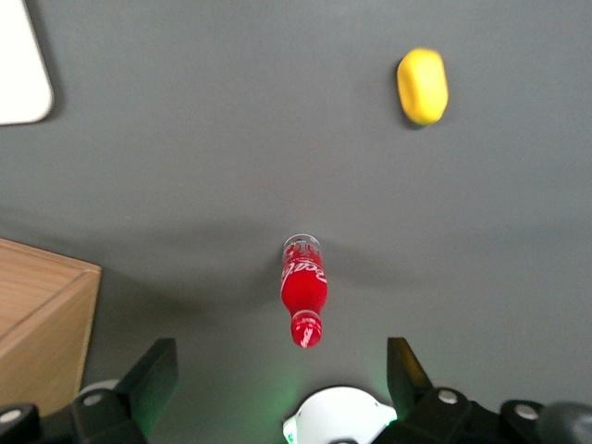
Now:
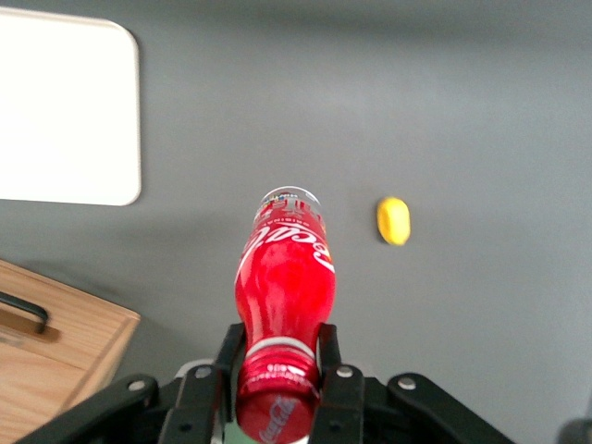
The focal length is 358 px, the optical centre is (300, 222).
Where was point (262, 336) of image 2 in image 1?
moved
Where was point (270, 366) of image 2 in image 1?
moved
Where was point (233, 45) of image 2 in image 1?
out of view
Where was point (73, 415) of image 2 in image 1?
on the gripper
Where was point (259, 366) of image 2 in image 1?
moved
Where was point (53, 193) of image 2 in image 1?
out of view
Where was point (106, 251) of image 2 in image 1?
[39, 188]
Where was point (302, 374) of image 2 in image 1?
moved
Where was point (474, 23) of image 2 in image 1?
out of view
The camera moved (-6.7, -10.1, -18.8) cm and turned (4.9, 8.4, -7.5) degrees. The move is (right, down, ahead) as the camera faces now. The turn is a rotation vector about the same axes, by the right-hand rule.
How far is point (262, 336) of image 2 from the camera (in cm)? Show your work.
Match in image 1: it moved, so can't triangulate
Depth by eye ≈ 13.8 cm
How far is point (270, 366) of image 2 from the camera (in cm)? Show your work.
Match in image 1: it moved, so can't triangulate
Depth by eye ≈ 11.7 cm
